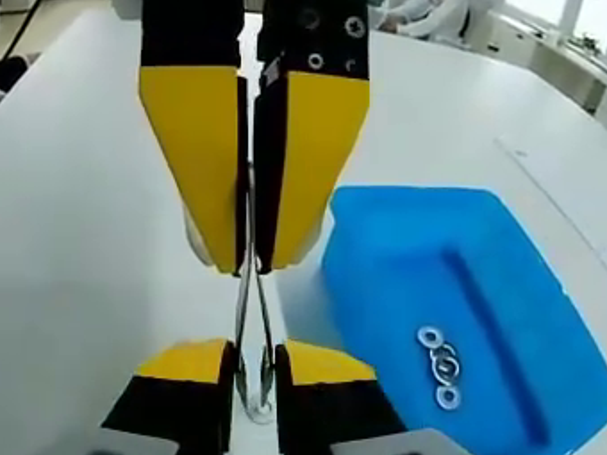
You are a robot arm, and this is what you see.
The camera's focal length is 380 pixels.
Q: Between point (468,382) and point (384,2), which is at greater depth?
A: Point (468,382).
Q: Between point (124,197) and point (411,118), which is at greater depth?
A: Point (411,118).
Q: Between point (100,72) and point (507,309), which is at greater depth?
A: Point (100,72).
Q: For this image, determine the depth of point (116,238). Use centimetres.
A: 20.3 cm.
